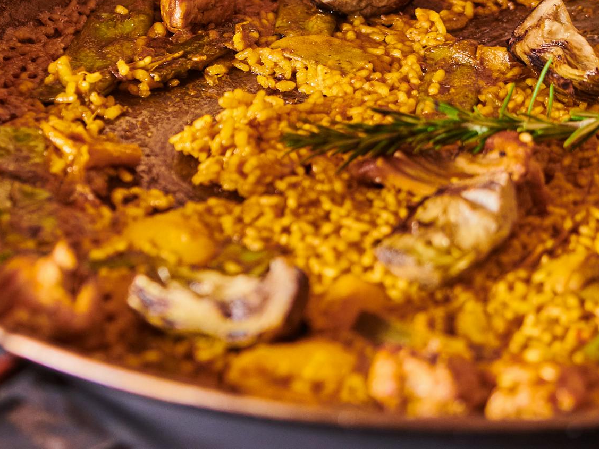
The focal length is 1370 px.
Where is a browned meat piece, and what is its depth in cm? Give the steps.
Pixel: (459, 168)
Edge pixels: (348, 170), (539, 168)
Apparent span = sqrt((539 - 348)^2 + (170 - 168)^2) = 191 px
Physical span: about 5.5 cm
Distance from the camera = focal length * physical span / apparent span = 1370 * 5.5 / 191 = 39.5 cm
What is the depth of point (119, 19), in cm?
46.7
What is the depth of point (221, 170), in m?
0.402
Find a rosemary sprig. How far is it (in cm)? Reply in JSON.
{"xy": [446, 129], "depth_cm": 39.2}
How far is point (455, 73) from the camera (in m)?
0.451
